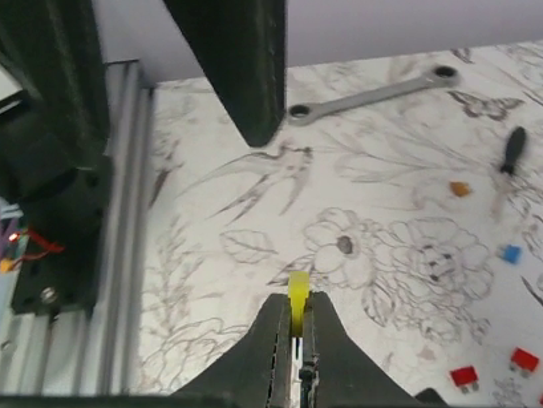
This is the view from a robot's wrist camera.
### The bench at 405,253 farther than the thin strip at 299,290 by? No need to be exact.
~34 cm.

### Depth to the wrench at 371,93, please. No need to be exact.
~66 cm.

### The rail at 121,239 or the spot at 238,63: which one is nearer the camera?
The spot at 238,63.

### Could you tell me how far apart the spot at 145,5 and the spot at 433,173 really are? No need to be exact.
~43 cm.

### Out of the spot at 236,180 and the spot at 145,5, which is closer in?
The spot at 236,180.

